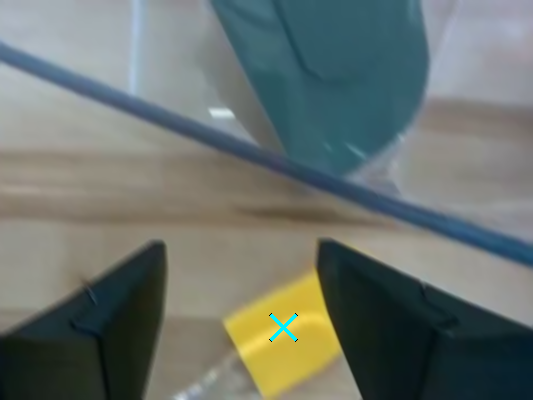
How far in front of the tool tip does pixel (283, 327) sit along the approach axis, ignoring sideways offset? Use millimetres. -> 12 millimetres
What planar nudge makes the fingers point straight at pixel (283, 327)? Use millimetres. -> right 15 millimetres, then down 35 millimetres
